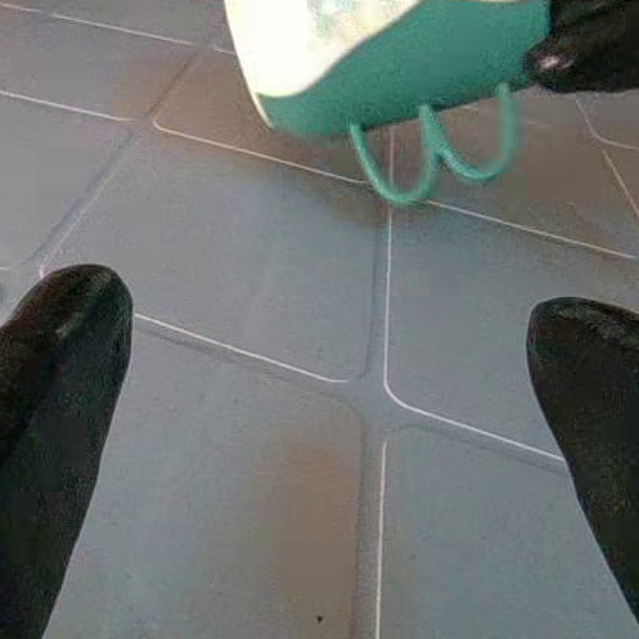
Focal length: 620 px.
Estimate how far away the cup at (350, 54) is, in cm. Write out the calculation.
Physical span ≈ 9.5 cm
Endpoints: (236, 54), (529, 54)
Apparent span = 529 - 236 = 293 px
Depth = focal length · physical span / apparent span = 620 · 9.5 / 293 = 20.1 cm
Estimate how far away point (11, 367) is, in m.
0.070
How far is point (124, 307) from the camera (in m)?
0.098
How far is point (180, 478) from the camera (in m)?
0.141
